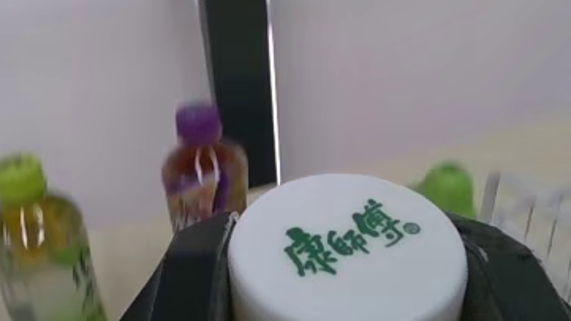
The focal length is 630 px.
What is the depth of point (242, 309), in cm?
7.8
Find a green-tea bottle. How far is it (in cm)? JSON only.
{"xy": [32, 233], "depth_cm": 38.2}
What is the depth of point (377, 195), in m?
0.090
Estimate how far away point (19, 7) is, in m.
0.605
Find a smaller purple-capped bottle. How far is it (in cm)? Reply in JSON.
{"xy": [204, 176], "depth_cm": 43.3}
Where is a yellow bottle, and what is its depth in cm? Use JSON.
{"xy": [348, 268], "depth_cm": 7.8}
